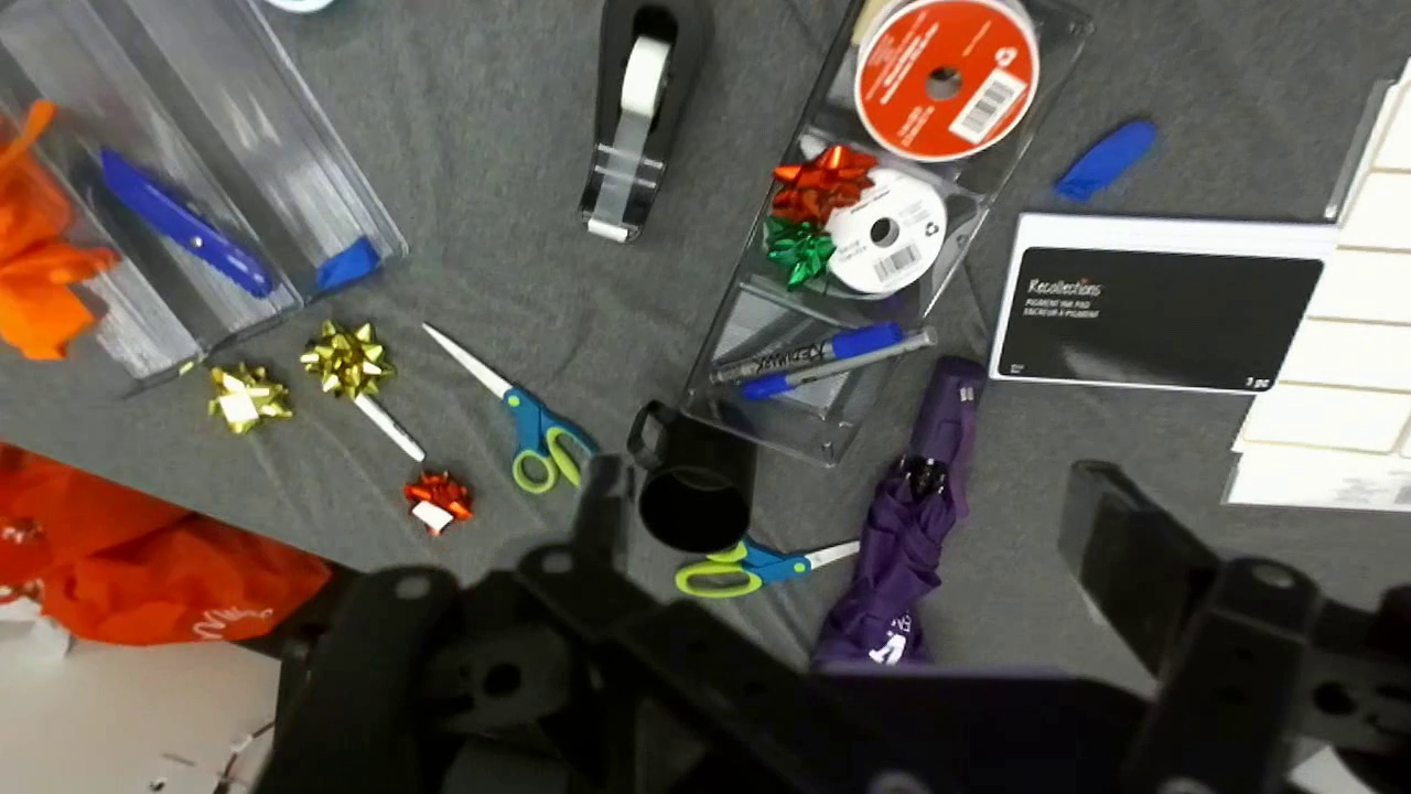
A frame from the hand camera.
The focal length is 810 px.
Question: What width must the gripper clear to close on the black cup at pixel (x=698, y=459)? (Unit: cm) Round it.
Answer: 9

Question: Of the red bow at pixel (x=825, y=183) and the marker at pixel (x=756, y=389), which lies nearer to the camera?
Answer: red bow

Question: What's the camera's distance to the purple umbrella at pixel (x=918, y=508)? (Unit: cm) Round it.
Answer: 64

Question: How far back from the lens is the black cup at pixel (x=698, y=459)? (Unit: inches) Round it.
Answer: 22

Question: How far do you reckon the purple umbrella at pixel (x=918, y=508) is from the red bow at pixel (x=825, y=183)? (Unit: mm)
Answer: 279

